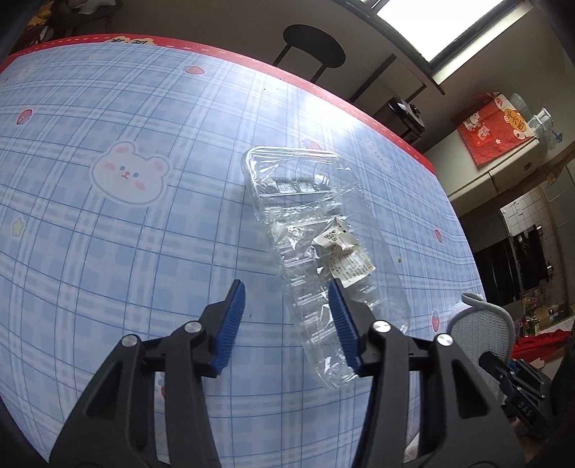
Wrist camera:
Query: Is the spot at <212, 347> more distant from the camera than 20 centimeters? (Y/N)
Result: N
Query: Is the spot at <119, 262> more distant from the camera than 24 centimeters? (Y/N)
Result: N
Query: Is the spot at <137, 132> more distant from the camera than 7 centimeters? (Y/N)
Result: Y
Query: Is the spot at <179, 77> more distant from the camera than 8 centimeters? (Y/N)
Result: Y
